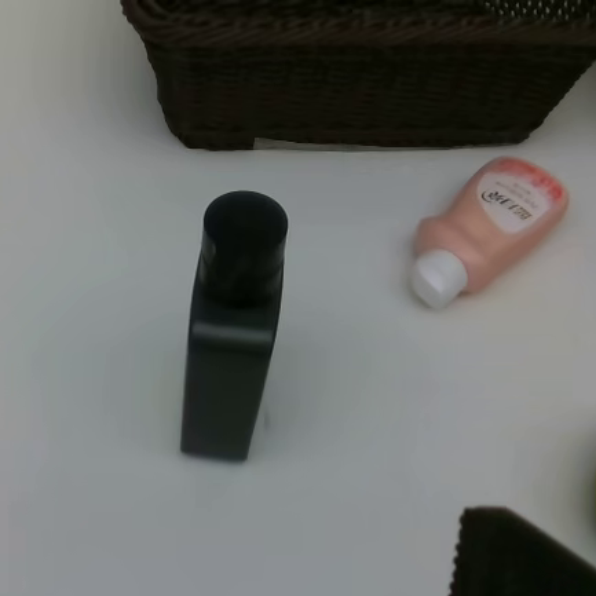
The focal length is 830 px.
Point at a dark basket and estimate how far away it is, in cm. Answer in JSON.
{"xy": [355, 97], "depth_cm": 49.4}
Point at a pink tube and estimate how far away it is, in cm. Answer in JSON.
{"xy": [492, 222], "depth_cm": 46.4}
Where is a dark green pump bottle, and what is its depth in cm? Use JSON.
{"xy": [231, 358], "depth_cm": 32.2}
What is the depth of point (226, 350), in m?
0.32
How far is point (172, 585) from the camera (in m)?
0.37
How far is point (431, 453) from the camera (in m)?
0.41
